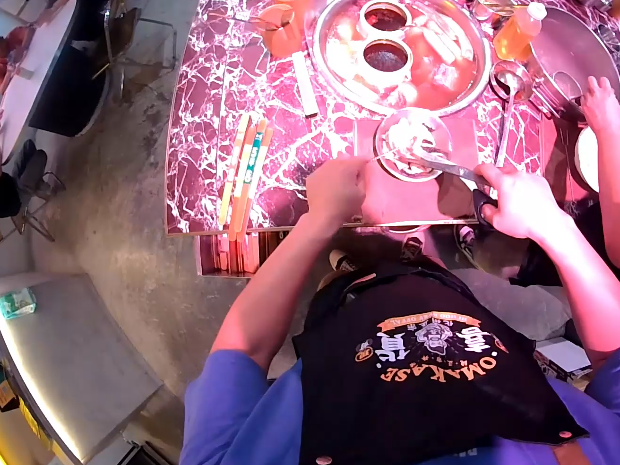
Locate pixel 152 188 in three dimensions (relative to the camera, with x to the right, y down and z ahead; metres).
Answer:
(-1.021, -0.277, 1.653)

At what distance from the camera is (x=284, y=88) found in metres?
0.614

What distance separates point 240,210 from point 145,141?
5.598 feet

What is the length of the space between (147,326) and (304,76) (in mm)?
1723

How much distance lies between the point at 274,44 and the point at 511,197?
0.569 metres

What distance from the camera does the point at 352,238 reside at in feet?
4.560

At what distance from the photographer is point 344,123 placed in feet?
1.952

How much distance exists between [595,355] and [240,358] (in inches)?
18.29

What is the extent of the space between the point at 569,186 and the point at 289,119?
709 mm

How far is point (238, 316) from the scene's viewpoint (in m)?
0.363

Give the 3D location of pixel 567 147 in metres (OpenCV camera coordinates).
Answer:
(0.635, -0.231, 0.495)

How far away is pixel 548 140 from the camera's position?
507 mm

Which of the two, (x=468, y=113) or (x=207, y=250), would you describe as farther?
(x=207, y=250)

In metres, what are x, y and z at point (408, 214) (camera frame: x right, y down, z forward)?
(0.202, -0.037, 0.573)

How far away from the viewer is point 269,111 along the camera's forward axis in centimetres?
62.1

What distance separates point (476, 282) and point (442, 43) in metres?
1.150

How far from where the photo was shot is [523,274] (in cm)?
59.7

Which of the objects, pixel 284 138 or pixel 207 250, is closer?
pixel 284 138

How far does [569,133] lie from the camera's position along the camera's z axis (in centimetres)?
48.6

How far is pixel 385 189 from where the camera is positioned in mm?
579
